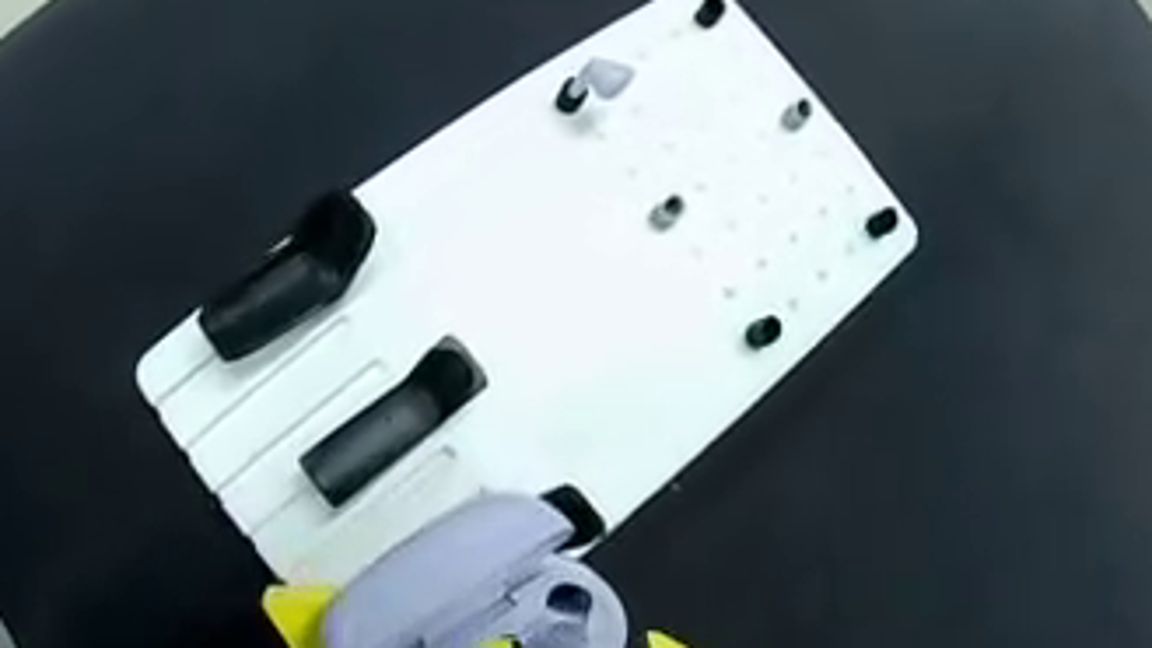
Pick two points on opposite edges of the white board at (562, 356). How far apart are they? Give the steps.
Actual size ≈ 15.7 cm
Edges: (409, 154), (661, 486)
Apparent size = √((661 − 409)² + (486 − 154)²) = 417 px
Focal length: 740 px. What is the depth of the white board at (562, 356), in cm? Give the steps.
Distance = focal length × actual size ÷ apparent size = 740 × 15.7 ÷ 417 = 27.9 cm
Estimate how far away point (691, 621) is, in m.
0.278
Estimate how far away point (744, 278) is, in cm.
29.2
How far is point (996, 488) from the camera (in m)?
0.321
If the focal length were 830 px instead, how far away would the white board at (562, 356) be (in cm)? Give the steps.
Distance = focal length × actual size ÷ apparent size = 830 × 15.7 ÷ 417 = 31.2 cm
